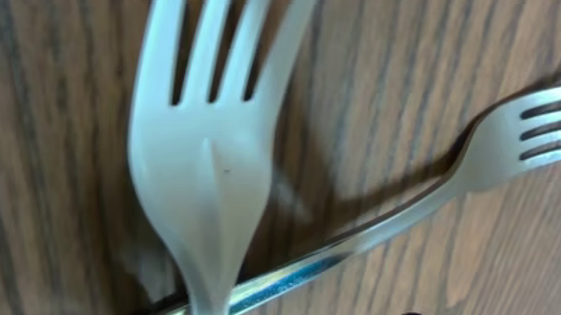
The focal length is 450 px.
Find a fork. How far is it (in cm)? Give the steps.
Location: (201, 140)
Edge pixels: (128, 135), (270, 170)
Size in the image = √((270 - 128)² + (170 - 135)²) = 146 px
True size ≈ 2.8 cm
Depth = focal length · true size / size in the image = 450 · 2.8 / 146 = 8.6 cm
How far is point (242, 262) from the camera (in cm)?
10.2
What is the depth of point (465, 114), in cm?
11.1
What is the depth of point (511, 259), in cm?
15.7
